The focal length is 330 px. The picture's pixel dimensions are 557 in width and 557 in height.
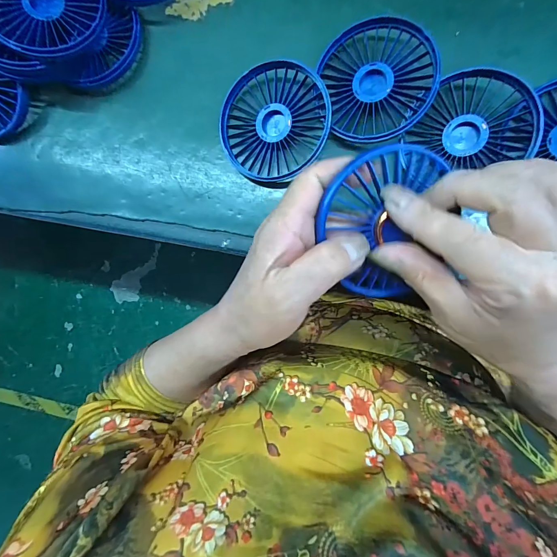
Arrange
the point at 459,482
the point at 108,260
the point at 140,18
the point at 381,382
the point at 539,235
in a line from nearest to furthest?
the point at 539,235, the point at 459,482, the point at 381,382, the point at 140,18, the point at 108,260

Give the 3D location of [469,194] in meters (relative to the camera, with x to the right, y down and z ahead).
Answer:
(0.090, -0.040, 0.157)

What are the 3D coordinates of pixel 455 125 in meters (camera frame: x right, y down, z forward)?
(0.129, -0.113, 0.243)

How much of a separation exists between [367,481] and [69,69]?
36.1 centimetres

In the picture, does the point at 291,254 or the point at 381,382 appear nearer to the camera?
the point at 291,254

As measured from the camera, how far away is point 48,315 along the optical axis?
3.396 feet

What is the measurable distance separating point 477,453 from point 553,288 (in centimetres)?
11.2

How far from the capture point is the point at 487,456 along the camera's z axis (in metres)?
0.200

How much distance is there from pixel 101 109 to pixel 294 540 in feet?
1.126

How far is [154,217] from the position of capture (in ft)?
0.917

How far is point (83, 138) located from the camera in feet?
0.920

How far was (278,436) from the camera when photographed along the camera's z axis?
19.4 cm

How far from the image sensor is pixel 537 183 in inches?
5.95

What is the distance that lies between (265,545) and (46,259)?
1185 millimetres

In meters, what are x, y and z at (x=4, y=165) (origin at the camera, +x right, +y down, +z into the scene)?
(-0.259, -0.107, 0.292)

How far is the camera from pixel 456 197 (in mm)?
162

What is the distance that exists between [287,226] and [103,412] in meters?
0.213

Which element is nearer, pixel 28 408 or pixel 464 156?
pixel 464 156

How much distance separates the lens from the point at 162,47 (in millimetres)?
271

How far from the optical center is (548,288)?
0.480 feet

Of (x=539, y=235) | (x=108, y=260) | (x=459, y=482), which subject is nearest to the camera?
(x=539, y=235)

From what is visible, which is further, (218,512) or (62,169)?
(62,169)

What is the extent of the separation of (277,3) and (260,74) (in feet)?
0.214
